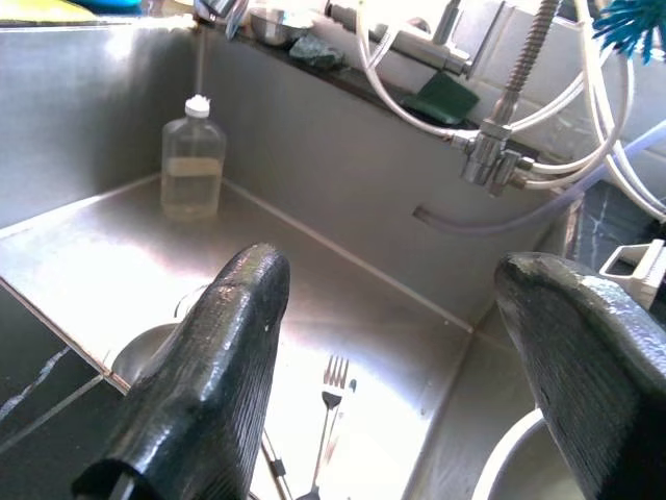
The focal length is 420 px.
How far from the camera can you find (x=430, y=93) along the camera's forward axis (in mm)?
492

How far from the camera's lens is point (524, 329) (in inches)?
3.38

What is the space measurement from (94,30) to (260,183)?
0.289 meters

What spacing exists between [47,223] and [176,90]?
248mm

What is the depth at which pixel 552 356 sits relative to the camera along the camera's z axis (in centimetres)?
7.7

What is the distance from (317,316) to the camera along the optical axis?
1.709 feet

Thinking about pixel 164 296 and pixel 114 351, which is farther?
pixel 164 296

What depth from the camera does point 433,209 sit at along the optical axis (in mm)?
520

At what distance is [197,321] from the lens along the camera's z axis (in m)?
0.065

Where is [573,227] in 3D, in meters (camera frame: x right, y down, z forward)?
(0.208, -0.015, 0.354)

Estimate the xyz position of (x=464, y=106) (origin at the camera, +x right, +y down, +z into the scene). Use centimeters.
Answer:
(15.5, -16.2, 48.4)

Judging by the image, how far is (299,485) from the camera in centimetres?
36.4

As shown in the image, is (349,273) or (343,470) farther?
(349,273)

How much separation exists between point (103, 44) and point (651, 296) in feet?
1.885

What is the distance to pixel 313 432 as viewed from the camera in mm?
402

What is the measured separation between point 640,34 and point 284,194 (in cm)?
46.6

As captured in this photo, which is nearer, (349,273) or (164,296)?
(164,296)

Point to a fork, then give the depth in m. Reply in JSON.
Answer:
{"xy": [331, 389], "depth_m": 0.438}
